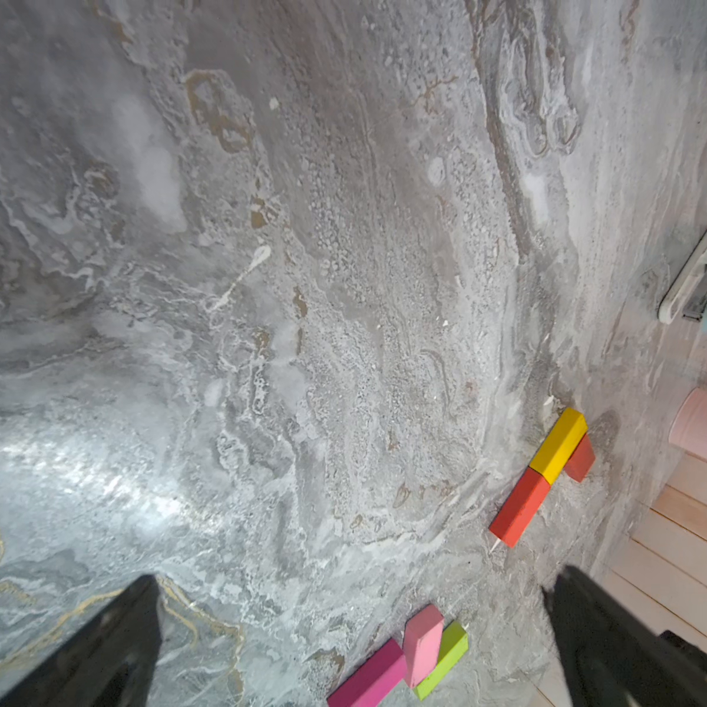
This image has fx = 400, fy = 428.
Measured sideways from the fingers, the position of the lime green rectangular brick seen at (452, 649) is 8 centimeters right.
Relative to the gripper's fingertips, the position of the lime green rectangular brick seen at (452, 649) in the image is lower.
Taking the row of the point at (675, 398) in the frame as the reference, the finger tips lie below it.
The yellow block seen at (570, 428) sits 29 centimeters from the gripper's fingertips.
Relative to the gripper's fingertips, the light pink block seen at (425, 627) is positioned 5 centimeters right, 21 centimeters down and 12 centimeters forward.
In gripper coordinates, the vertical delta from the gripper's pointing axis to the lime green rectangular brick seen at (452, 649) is 27 centimeters down.
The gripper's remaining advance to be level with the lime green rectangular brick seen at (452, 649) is 14 centimeters.
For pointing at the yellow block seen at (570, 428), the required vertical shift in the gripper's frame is down.
